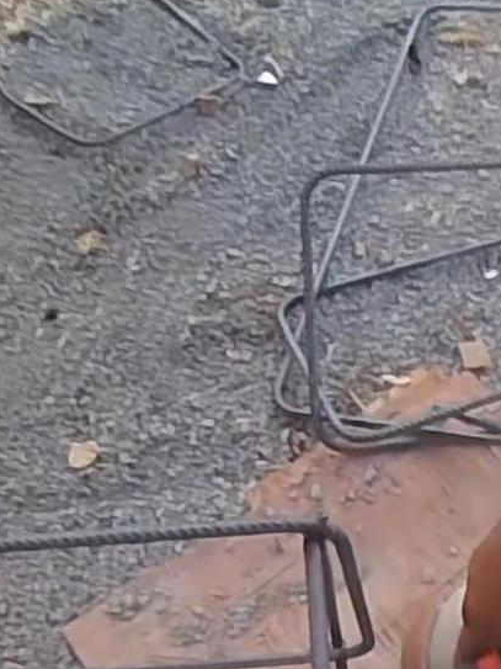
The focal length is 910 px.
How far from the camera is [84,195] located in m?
1.13

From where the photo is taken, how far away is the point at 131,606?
0.80m

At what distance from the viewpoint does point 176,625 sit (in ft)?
2.58

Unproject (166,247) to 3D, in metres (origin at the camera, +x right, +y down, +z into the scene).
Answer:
(-0.092, -0.096, 1.079)

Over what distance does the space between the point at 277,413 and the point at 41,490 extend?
23.9 centimetres

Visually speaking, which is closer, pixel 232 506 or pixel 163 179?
pixel 232 506

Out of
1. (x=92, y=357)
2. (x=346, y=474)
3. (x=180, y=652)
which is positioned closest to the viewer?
(x=180, y=652)

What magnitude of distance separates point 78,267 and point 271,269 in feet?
0.71

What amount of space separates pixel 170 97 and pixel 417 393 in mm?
546

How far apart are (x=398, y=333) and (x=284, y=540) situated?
0.29 metres

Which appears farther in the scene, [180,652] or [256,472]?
[256,472]

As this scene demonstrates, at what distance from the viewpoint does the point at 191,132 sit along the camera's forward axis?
1.19 meters

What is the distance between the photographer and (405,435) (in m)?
0.85

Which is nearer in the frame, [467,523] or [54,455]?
[467,523]

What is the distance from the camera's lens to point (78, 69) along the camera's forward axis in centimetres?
126.7

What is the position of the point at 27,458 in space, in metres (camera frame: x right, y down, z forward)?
(-0.217, 0.124, 0.921)

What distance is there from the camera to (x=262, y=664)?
2.415ft

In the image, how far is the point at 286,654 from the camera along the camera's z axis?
0.74m

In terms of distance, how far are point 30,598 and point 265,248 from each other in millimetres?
465

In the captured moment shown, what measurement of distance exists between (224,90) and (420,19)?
0.979 ft

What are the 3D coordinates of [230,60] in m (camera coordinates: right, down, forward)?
(-0.021, -0.353, 1.262)

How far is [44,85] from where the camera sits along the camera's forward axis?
1.25 meters

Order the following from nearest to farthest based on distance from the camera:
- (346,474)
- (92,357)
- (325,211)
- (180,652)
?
(180,652)
(346,474)
(92,357)
(325,211)
